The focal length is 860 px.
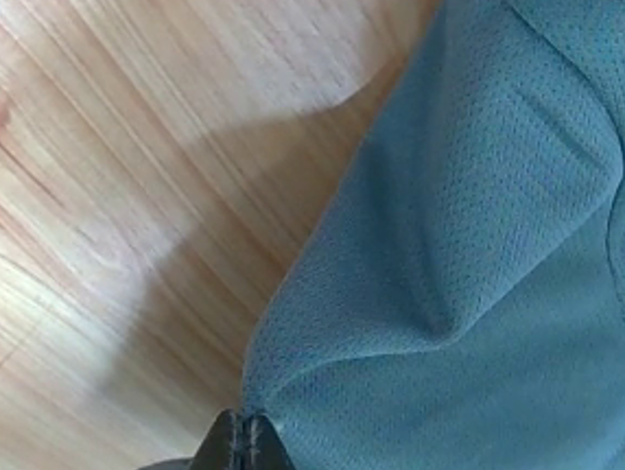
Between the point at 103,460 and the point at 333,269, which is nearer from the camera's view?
the point at 333,269

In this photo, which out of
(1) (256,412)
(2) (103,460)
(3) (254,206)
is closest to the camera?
(1) (256,412)

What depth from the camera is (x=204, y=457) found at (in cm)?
11.8

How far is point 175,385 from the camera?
195 millimetres

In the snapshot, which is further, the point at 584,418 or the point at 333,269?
the point at 584,418

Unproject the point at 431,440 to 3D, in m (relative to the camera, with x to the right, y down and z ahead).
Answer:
(0.027, 0.046, 0.191)

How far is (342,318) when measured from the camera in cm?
16.2

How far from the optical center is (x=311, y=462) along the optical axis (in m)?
0.177

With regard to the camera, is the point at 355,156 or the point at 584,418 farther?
the point at 584,418

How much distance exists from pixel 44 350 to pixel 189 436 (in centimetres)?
4.2

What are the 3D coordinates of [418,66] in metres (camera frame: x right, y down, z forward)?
(0.020, -0.032, 0.168)

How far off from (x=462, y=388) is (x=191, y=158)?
0.080 metres

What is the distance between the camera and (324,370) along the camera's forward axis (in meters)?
0.174

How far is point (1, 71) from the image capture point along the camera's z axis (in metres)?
0.156

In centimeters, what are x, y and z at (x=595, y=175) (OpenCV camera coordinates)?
(5.3, -1.1, 16.7)

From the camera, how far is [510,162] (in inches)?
6.36

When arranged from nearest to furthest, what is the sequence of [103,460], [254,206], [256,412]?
[256,412] < [254,206] < [103,460]

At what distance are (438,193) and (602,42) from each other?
0.038 metres

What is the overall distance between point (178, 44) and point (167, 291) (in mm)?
53

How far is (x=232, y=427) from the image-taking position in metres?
0.136

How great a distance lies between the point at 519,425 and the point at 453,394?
20 mm

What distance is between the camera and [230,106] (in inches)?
6.62

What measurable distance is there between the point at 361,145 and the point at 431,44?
2.3 centimetres
